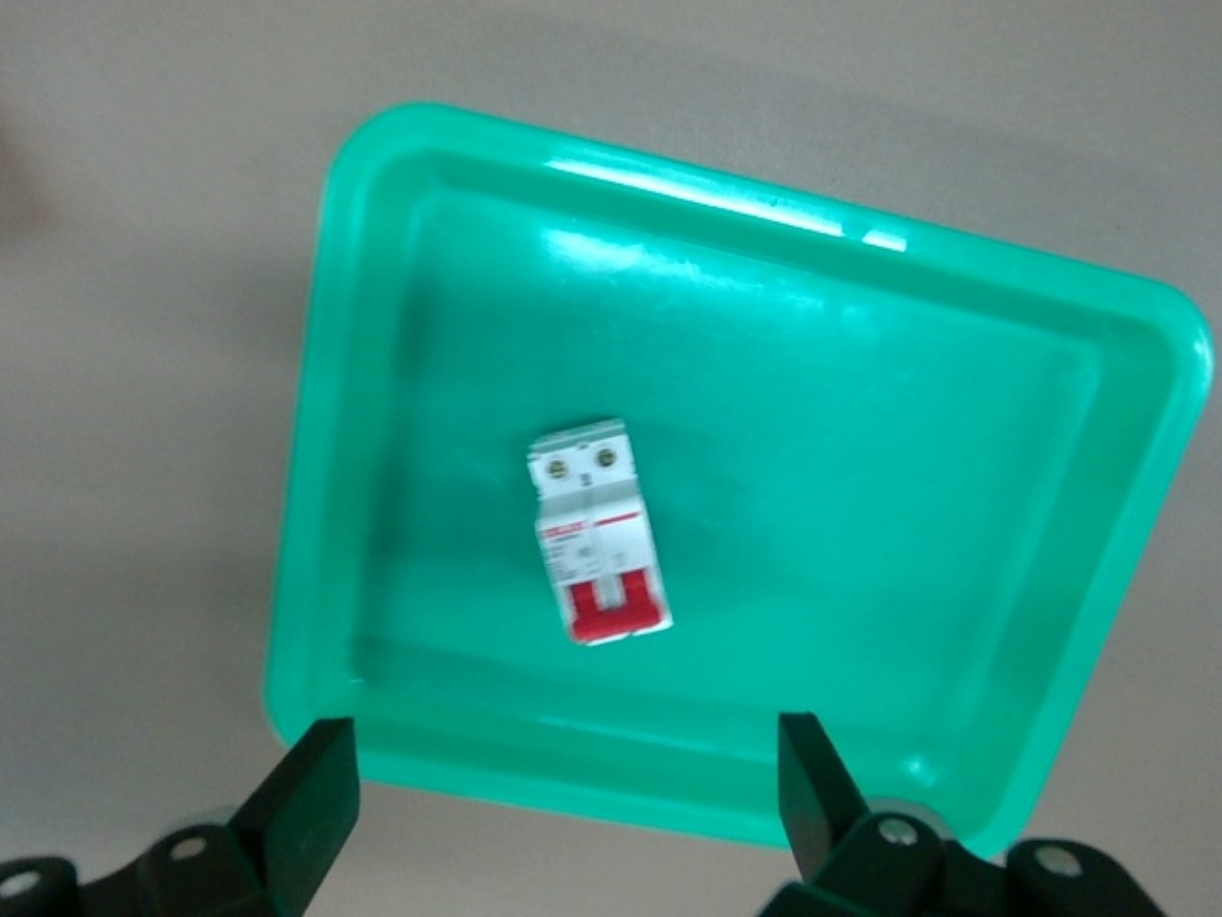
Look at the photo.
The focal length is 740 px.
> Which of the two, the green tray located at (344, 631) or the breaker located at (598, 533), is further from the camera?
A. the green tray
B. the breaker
A.
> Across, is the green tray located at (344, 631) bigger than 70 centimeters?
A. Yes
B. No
B.
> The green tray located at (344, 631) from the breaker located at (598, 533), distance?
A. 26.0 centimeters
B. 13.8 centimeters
B.
